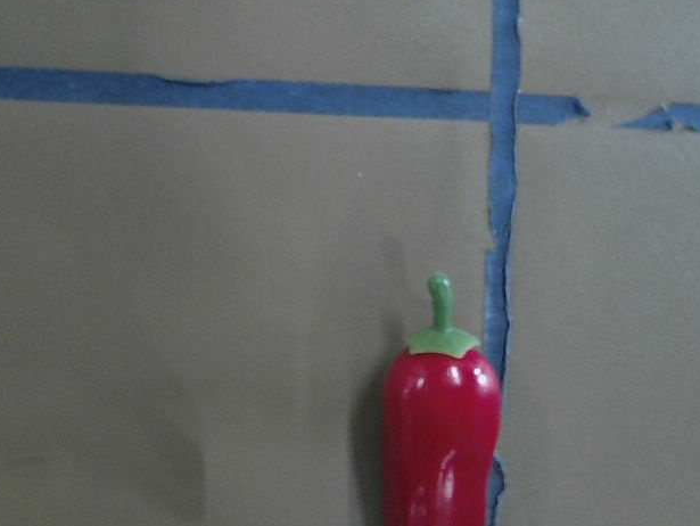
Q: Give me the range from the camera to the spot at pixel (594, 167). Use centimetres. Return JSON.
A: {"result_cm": 17.7}
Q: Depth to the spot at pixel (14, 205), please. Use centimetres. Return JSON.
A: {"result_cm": 15.8}
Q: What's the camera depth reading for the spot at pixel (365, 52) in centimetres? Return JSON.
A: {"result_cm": 16.9}
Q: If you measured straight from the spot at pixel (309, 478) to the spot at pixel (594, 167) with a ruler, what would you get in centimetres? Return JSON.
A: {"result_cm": 13.8}
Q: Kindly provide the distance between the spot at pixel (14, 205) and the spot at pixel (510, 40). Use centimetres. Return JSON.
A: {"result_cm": 16.4}
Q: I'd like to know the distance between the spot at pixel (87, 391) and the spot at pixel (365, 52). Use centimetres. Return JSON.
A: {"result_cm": 13.6}
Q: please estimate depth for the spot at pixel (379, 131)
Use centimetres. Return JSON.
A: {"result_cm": 16.9}
